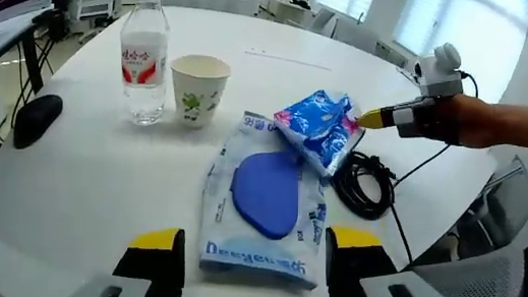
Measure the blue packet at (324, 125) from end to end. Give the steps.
Physical span ≈ 9.7 cm
Endpoints: (302, 101), (349, 152)
Span in the image = sqrt((349 - 302)^2 + (152 - 101)^2) = 69 px
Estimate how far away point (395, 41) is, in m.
2.227
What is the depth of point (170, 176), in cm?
21.2
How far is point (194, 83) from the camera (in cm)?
22.5
